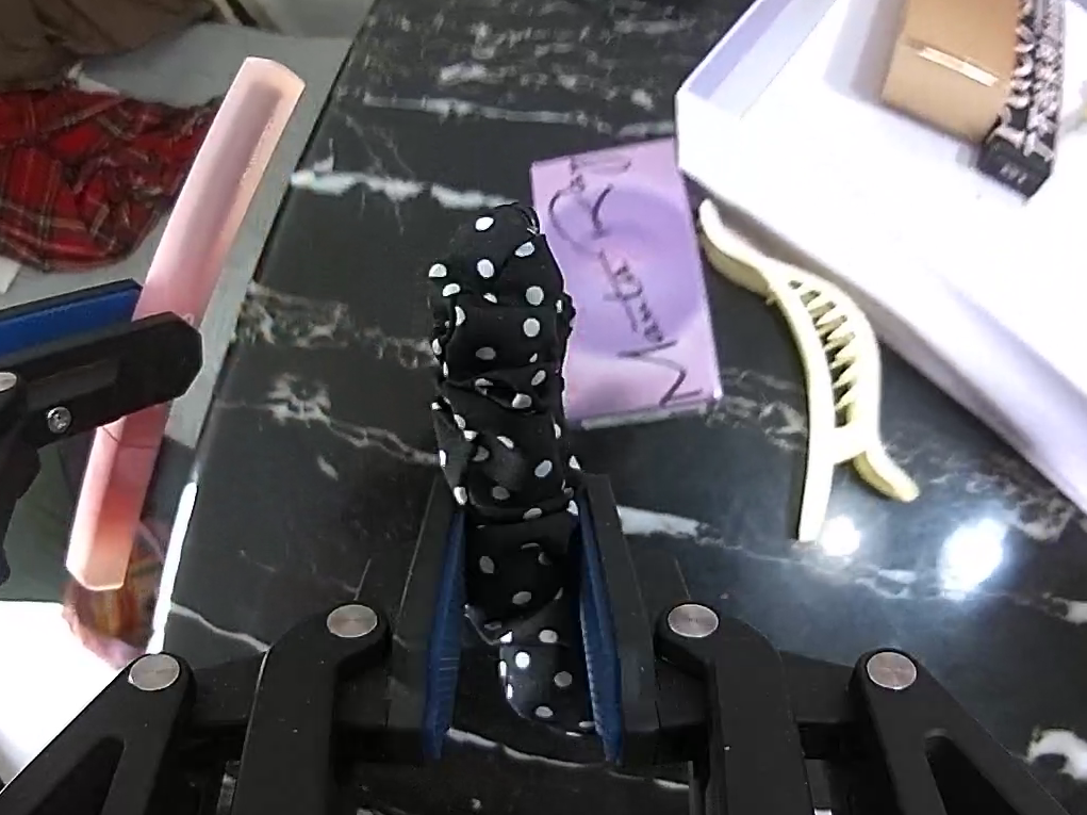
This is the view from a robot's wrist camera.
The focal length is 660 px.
- depth at the purple card (centimeters): 20.9
- the black polka-dot scrunchie seen at <496, 288> distance to camera (centimeters): 10.4
- the black polka-dot scrunchie seen at <496, 288> breadth (centimeters): 2.2
